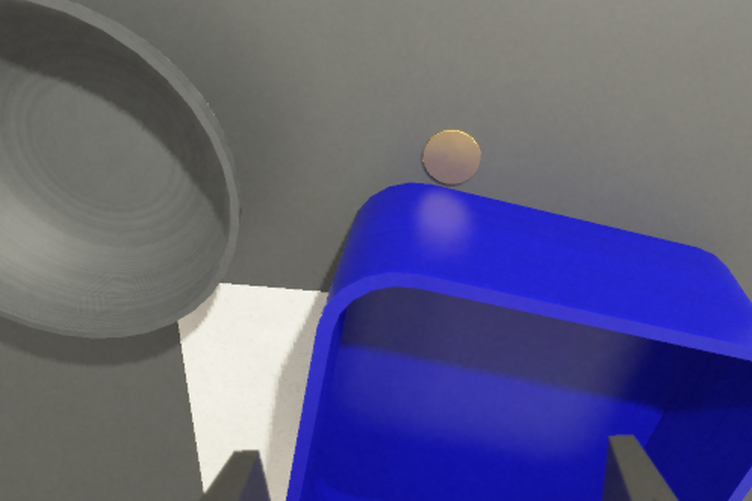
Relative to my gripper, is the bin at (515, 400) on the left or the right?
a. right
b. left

a

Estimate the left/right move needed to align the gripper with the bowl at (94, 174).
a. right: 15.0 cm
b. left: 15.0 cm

b

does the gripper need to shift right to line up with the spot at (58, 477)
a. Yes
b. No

b

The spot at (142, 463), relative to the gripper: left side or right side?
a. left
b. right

a

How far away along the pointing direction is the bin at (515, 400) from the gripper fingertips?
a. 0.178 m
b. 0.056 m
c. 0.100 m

a

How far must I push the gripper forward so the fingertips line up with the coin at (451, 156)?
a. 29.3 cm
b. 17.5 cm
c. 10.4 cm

b

